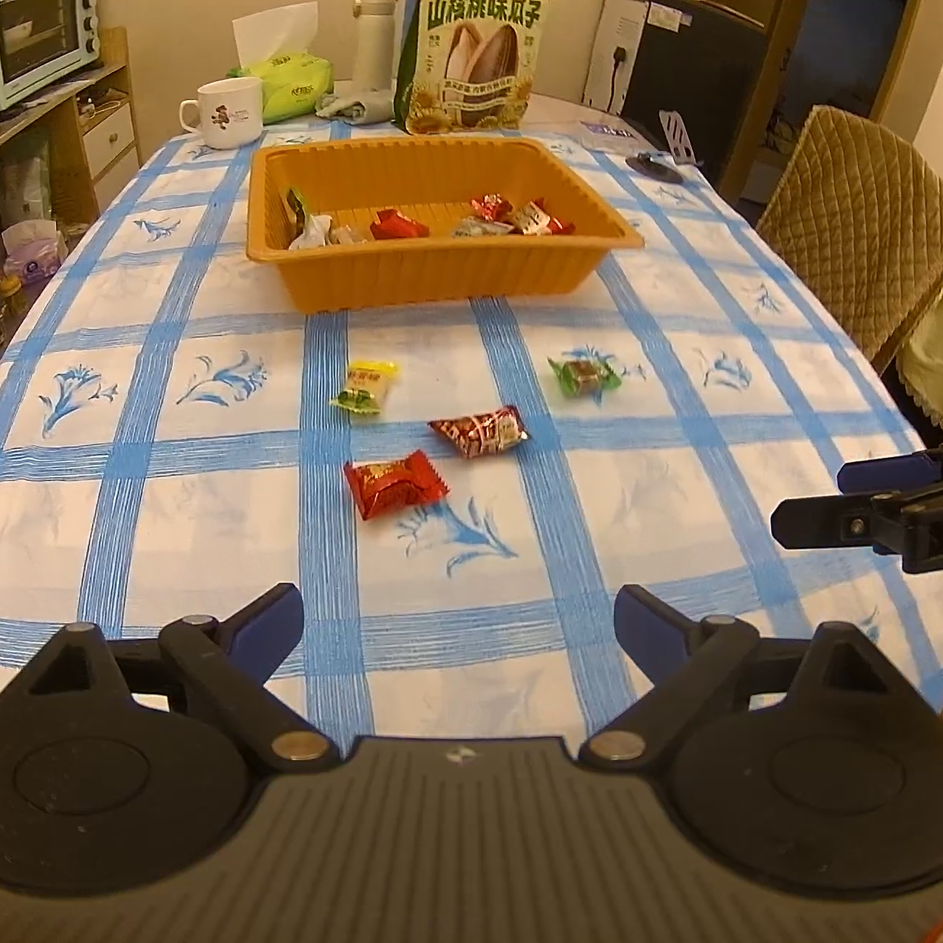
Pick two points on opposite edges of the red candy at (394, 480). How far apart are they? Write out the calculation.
Physical size ≈ 4.5 cm
Endpoints: (351, 492), (435, 470)
Size in pixels = √((435 - 351)² + (492 - 470)²) = 87 px
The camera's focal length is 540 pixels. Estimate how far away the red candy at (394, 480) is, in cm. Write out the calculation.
Distance = focal length · physical size / size in pixels = 540 · 4.5 / 87 = 27.9 cm
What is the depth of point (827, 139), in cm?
73.6
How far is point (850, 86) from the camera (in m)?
2.665
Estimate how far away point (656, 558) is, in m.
0.270
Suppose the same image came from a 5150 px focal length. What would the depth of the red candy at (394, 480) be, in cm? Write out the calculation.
Distance = focal length · physical size / size in pixels = 5150 · 4.5 / 87 = 266.4 cm
